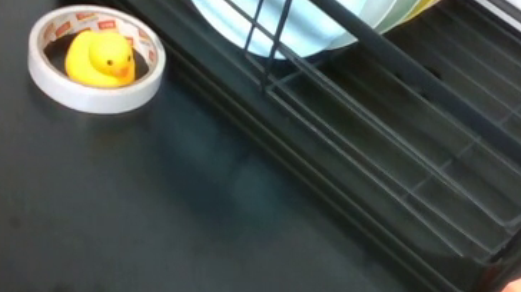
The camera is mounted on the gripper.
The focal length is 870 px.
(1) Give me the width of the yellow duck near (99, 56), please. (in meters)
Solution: 0.045 meters
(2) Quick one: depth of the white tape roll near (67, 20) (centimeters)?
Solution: 61.1 centimeters
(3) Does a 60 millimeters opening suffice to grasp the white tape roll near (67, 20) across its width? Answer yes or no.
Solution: No
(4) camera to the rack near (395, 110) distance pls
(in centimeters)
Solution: 65.6 centimeters
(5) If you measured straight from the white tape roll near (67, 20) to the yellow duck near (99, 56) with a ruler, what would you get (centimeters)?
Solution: 4.8 centimeters
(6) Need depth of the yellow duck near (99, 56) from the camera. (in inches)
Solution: 23.0 inches
